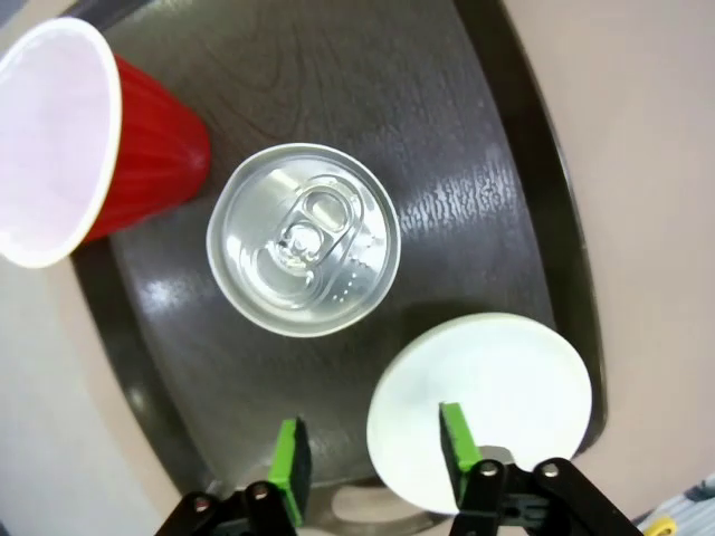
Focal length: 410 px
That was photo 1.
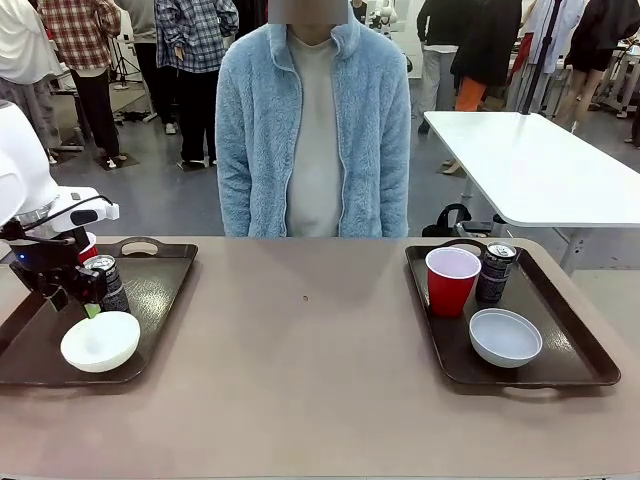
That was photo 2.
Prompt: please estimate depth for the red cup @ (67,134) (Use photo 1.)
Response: That's 15.9 cm.

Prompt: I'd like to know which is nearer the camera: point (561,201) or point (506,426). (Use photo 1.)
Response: Point (506,426) is in front.

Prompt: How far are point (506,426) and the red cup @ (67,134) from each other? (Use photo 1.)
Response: 26.3 cm

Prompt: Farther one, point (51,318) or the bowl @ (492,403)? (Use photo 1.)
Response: Point (51,318), I'd say.

